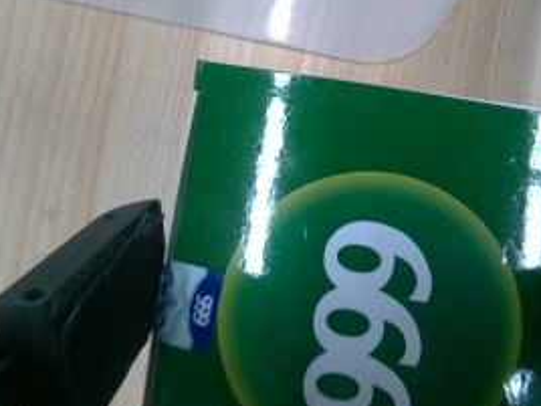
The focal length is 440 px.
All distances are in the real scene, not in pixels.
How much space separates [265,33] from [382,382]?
12.9 cm

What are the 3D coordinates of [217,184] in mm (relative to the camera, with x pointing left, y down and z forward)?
(8, -3, 72)

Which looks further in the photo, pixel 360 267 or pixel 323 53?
pixel 323 53

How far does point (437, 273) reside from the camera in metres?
0.07

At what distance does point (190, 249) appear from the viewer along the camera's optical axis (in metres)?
0.07

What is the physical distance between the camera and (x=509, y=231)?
67mm

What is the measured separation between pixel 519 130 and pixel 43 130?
0.536 ft

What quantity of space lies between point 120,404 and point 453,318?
0.14 m

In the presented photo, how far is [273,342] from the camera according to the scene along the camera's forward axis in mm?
71

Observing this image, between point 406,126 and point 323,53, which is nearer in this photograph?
point 406,126

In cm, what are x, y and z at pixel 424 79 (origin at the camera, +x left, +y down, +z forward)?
(-5.5, -4.4, 15.1)

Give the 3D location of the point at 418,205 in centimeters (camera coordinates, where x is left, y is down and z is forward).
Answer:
(-2.4, 0.0, 6.8)

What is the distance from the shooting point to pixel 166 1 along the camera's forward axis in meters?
0.16

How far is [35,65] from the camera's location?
17.2cm

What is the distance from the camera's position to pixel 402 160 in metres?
0.07

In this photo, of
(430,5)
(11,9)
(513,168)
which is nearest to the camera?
(513,168)

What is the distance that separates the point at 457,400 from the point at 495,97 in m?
0.12

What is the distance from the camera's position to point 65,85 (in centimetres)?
17.0

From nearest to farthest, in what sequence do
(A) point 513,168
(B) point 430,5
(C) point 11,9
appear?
(A) point 513,168 → (B) point 430,5 → (C) point 11,9

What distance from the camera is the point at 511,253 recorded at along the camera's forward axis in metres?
0.07

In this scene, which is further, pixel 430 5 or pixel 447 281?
pixel 430 5

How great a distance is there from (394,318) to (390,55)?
0.370 feet
